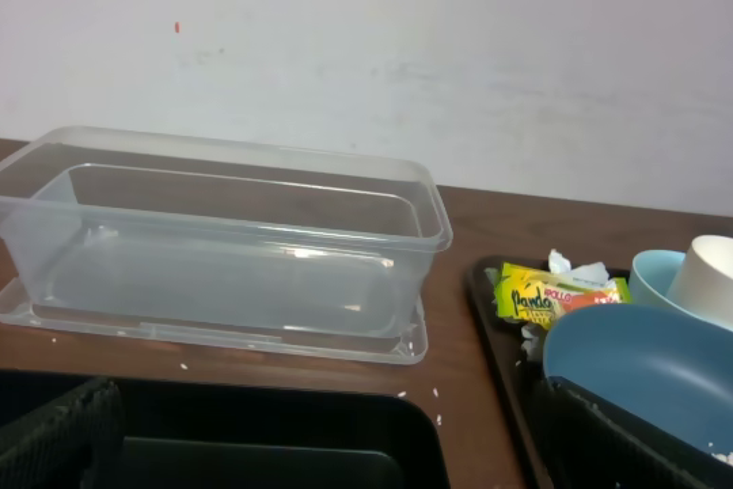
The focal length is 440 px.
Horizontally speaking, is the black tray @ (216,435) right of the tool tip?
No

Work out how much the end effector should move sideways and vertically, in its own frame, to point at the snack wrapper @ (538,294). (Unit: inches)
6.6 in right, 4.5 in down

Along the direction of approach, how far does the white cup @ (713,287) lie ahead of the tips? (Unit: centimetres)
~20.4 cm

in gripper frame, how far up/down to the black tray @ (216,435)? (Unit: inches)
5.5 in down

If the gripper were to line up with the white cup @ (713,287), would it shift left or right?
Right

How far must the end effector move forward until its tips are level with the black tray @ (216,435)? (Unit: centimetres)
~11.0 cm

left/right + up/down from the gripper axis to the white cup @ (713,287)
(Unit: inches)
11.2 in right, 3.8 in down

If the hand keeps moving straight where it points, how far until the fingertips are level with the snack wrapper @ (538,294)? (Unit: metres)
~0.225 m

